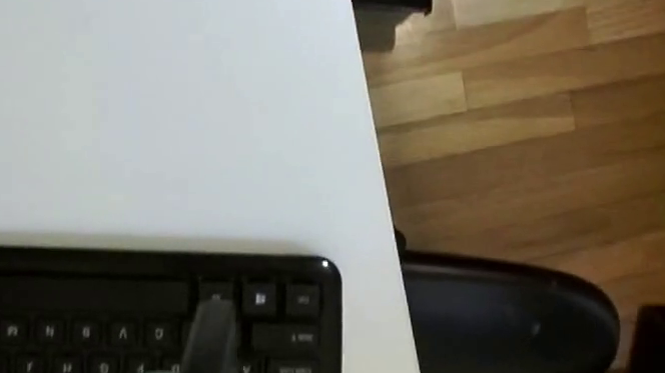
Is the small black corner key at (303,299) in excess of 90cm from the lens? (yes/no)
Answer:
No.
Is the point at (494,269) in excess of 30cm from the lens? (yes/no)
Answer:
Yes.
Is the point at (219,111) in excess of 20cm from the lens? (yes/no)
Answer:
Yes.
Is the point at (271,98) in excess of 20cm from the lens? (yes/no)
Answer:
Yes.
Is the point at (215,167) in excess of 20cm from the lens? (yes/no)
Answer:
Yes.
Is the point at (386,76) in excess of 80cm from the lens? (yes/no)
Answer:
Yes.
